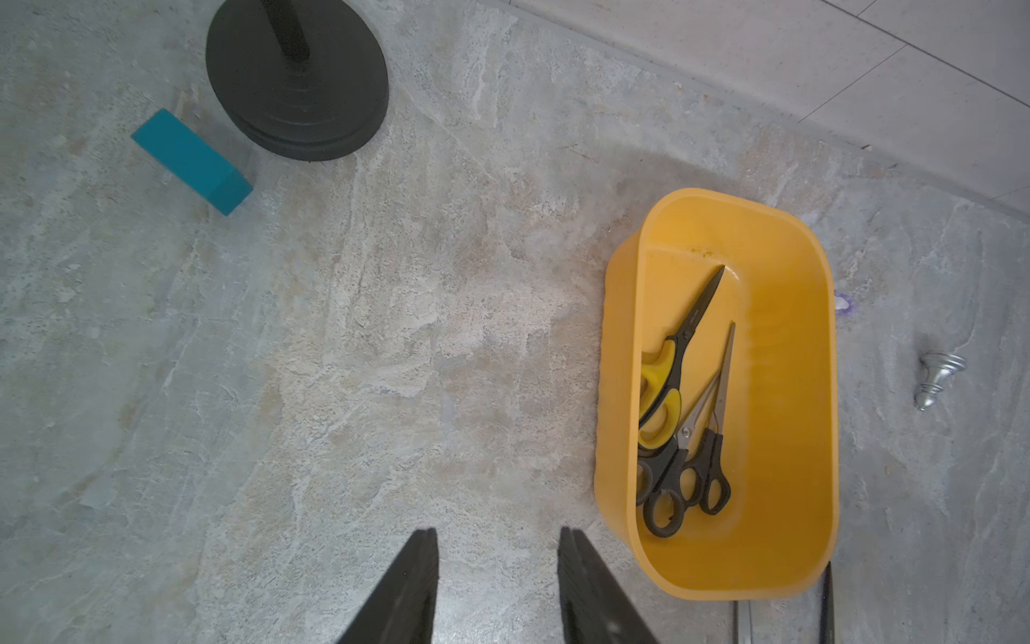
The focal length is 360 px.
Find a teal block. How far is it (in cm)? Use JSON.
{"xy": [162, 135], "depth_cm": 20.4}
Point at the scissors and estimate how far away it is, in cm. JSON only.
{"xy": [660, 372], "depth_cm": 27.5}
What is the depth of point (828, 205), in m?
0.35
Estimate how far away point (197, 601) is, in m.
0.20
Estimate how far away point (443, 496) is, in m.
0.24
